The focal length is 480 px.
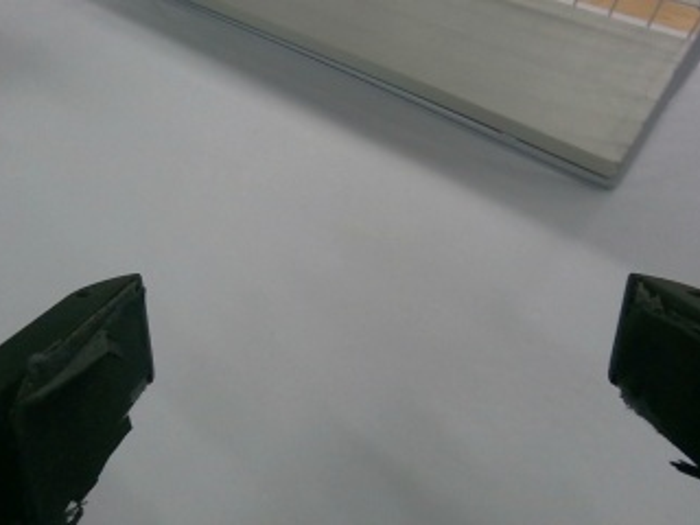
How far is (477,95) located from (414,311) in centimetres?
14.3

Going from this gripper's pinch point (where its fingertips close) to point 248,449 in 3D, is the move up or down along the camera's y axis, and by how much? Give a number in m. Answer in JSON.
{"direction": "down", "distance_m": 0.058}

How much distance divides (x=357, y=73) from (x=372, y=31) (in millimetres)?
36

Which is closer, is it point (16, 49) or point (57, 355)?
point (57, 355)

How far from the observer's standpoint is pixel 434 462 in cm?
16.2

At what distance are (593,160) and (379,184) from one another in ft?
0.35

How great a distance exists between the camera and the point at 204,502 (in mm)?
153

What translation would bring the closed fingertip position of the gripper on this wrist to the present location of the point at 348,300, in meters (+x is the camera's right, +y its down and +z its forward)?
(-0.007, 0.010, 0.090)

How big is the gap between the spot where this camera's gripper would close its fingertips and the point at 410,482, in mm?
82

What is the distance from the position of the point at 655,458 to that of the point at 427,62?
0.24 metres

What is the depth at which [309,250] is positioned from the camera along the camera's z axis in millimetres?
219

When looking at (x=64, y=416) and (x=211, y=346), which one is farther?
(x=211, y=346)

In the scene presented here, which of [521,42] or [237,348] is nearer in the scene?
[237,348]

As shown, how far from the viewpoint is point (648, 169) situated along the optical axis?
25.6 cm

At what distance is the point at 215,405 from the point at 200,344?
0.03 m

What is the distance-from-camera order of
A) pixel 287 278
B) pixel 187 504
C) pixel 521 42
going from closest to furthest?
pixel 187 504, pixel 287 278, pixel 521 42

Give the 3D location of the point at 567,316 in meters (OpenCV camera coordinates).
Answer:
(0.090, 0.022, 0.199)

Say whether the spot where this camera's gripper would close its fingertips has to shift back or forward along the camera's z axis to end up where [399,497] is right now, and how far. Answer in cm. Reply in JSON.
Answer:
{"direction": "forward", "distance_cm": 4.3}

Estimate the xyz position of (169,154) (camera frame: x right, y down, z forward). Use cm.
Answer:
(-10.0, -6.0, 25.9)

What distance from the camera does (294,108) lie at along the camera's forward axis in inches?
11.32

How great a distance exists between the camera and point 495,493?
0.514 feet

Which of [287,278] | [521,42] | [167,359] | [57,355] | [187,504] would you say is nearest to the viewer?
[57,355]

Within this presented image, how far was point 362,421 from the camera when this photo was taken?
6.73 inches

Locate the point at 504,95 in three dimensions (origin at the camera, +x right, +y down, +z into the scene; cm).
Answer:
(8.7, -9.5, 27.1)

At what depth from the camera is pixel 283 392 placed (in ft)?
0.58

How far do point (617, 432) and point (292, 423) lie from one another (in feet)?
0.38

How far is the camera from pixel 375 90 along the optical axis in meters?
0.30
